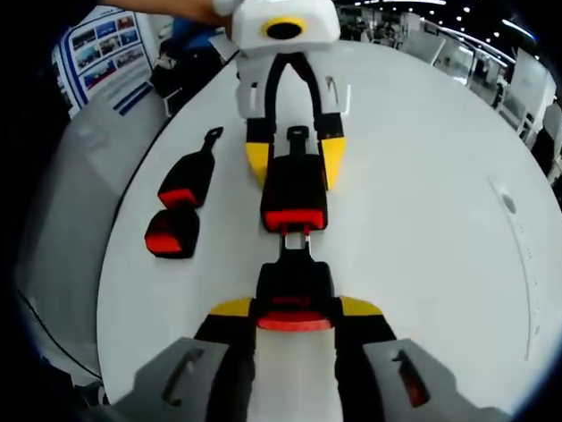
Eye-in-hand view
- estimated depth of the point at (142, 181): 24.4 centimetres
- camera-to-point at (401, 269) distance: 12.4 centimetres
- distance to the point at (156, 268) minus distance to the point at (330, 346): 5.3 centimetres
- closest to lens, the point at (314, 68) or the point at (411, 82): the point at (314, 68)
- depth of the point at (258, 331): 11.7 centimetres
